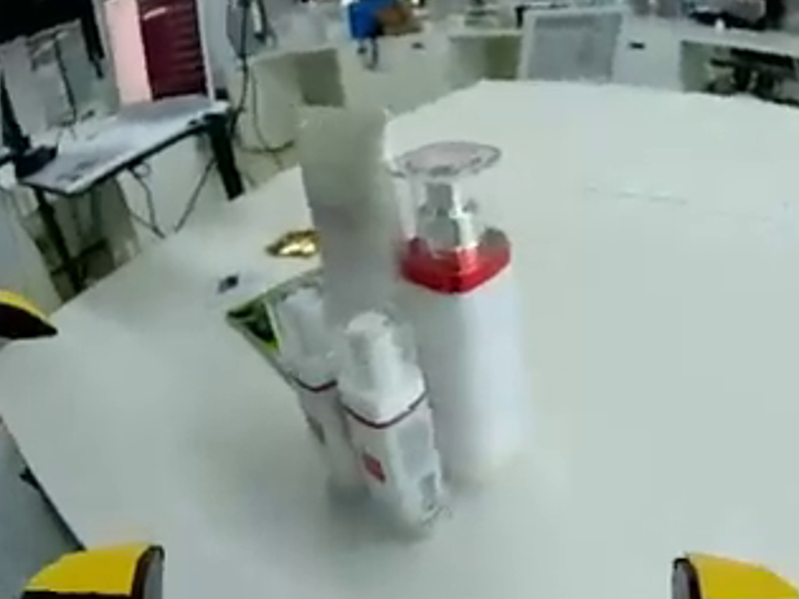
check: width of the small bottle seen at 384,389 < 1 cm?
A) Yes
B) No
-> B)
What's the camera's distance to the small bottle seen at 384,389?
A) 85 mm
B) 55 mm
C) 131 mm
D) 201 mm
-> D)
